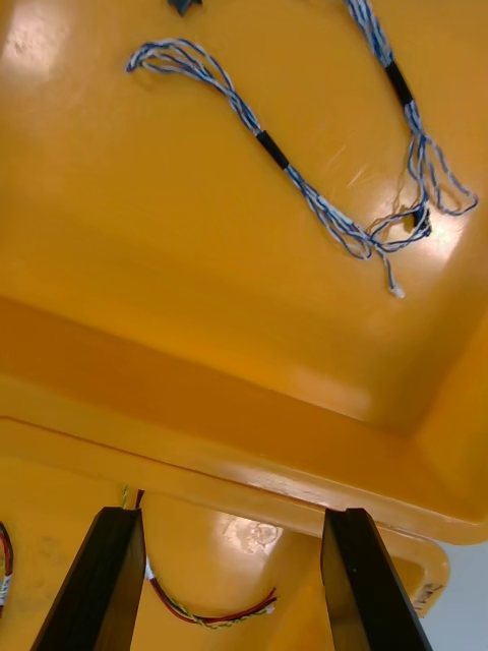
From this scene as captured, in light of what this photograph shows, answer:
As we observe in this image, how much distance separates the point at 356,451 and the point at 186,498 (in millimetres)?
93

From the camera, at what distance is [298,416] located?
21.5cm

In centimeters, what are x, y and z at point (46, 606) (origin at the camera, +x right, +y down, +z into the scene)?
(-12.3, 18.3, 25.8)

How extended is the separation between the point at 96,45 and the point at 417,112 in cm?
14.9

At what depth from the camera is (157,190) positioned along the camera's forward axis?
19.0 centimetres

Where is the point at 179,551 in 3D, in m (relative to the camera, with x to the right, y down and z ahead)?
(-0.036, 0.145, 0.256)

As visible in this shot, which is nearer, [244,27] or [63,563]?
[244,27]

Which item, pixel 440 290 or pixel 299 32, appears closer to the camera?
pixel 299 32

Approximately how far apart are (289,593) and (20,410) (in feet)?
0.767

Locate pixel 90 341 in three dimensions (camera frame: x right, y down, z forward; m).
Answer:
(-0.071, 0.008, 0.196)

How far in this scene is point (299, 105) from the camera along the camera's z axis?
0.185 meters

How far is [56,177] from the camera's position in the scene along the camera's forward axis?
0.184m

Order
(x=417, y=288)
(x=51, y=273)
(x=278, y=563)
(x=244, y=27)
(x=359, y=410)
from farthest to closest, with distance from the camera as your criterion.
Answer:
(x=278, y=563) → (x=359, y=410) → (x=417, y=288) → (x=51, y=273) → (x=244, y=27)

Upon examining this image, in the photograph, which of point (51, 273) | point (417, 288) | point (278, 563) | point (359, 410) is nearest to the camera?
point (51, 273)

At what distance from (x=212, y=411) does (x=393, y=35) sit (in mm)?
191

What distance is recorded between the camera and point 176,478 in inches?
6.48

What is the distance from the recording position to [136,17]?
168 mm

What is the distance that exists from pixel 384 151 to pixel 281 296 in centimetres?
8.8

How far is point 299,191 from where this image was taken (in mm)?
197

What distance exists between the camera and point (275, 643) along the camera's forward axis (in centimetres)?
28.8

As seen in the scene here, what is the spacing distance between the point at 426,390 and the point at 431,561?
9.2 cm

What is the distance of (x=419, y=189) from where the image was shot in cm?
20.3
